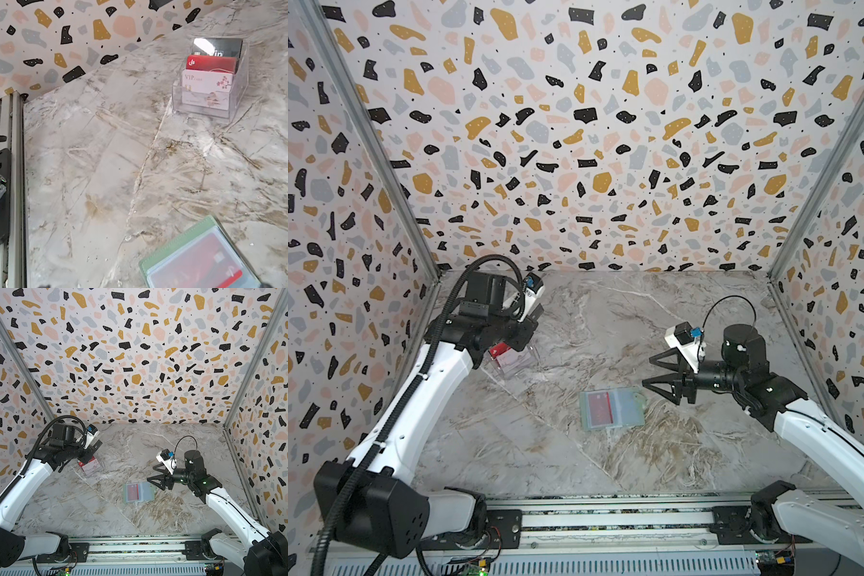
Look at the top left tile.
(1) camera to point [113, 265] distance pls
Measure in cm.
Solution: 35.8 cm
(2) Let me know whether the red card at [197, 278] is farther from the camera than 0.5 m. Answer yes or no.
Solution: no
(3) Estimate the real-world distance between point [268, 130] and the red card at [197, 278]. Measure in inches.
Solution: 8.9 in
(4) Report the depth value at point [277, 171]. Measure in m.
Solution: 0.370 m
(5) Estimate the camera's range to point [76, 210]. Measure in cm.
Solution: 43.1 cm
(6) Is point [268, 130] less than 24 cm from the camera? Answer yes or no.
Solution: no
